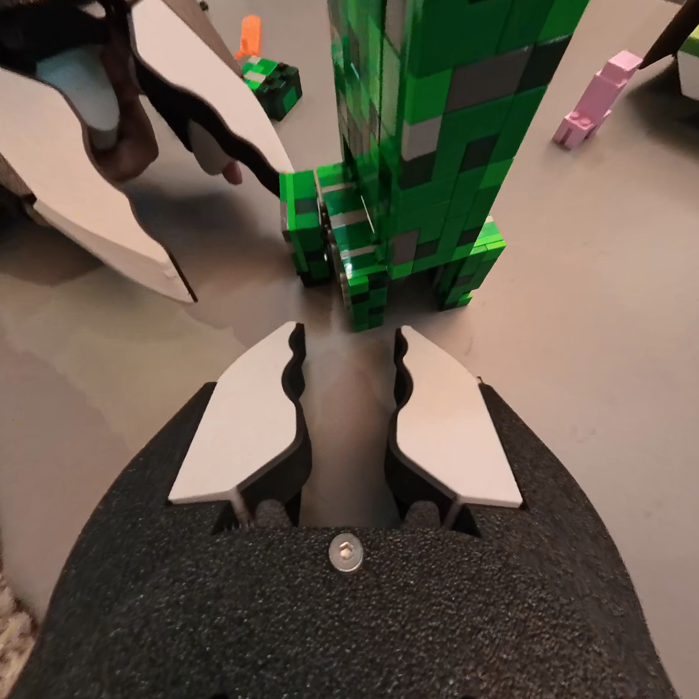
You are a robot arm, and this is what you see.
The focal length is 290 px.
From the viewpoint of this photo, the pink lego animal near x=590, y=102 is 17.5 cm away.
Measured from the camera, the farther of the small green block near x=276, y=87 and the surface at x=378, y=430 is the small green block near x=276, y=87.
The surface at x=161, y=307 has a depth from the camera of 17.2 cm.
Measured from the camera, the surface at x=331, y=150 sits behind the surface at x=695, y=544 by 8.4 cm.
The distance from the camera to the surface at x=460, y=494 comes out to 6.2 cm.
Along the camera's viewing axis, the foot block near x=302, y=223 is 12.7 cm out.
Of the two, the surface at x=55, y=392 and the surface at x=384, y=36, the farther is the surface at x=55, y=392.
